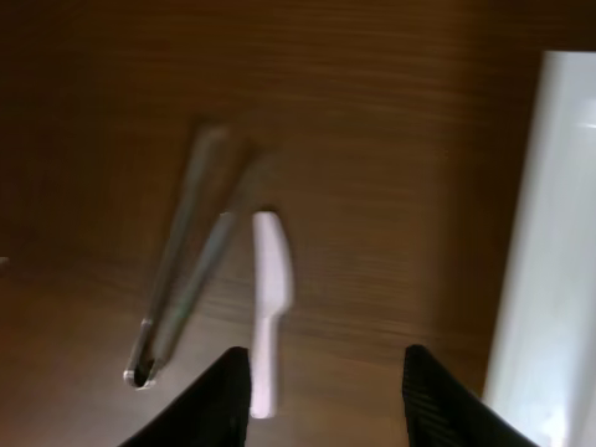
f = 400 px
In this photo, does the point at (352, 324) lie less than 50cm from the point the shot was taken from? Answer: yes
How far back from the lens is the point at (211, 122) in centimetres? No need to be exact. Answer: 28cm
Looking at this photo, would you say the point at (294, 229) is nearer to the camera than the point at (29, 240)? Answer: yes
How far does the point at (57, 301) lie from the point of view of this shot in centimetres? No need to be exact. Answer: 37cm
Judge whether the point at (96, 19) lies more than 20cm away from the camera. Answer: yes
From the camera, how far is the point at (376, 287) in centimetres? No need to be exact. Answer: 28cm
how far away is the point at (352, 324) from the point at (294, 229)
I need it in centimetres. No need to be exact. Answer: 8cm
